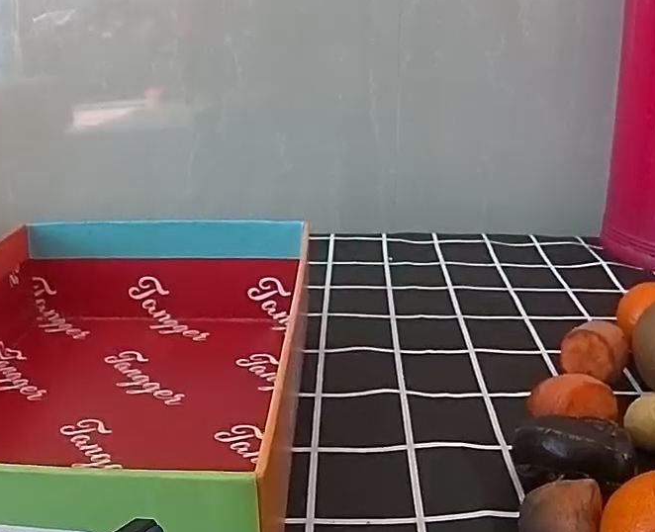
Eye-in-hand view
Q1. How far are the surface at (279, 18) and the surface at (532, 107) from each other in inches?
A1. 8.4 inches

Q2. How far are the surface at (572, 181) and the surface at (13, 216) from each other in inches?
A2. 19.0 inches

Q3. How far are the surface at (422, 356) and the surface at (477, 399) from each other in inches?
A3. 2.0 inches

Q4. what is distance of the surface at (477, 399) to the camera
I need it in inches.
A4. 12.8 inches

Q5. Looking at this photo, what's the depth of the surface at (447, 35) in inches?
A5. 22.1 inches

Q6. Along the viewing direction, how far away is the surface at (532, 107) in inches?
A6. 22.6 inches

